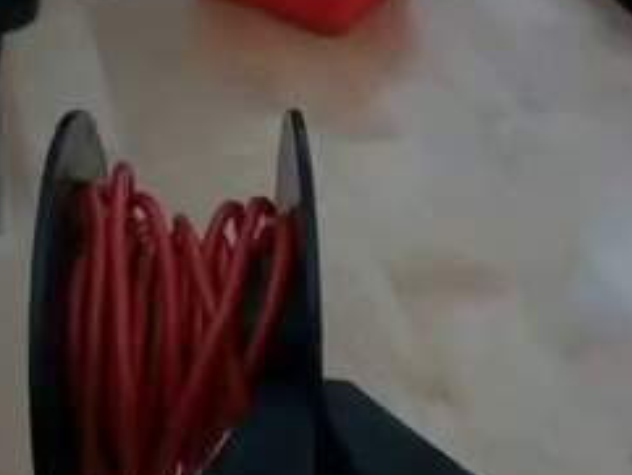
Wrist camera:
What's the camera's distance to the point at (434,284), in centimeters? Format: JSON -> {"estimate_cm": 35}
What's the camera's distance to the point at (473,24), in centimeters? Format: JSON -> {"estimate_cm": 49}
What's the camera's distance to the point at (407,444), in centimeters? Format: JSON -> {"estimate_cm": 8}
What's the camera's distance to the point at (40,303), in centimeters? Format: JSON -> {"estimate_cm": 11}
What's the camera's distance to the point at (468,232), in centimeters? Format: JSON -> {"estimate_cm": 37}
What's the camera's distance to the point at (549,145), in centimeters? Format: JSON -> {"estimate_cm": 42}
